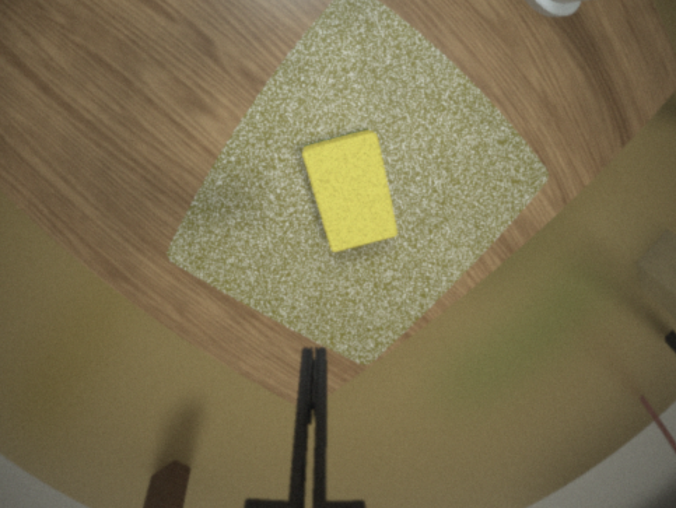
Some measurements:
Q: Which of these is closer to the viewer: the point at (262, 203) or the point at (72, 288)?
A: The point at (262, 203), it seems.
Q: Along the viewing direction, how far away is the sponge @ (350, 189)?
A: Somewhere near 13.0 inches.
Q: Is the point at (80, 435) less than 140 inches from the camera? Return a boolean.
A: True
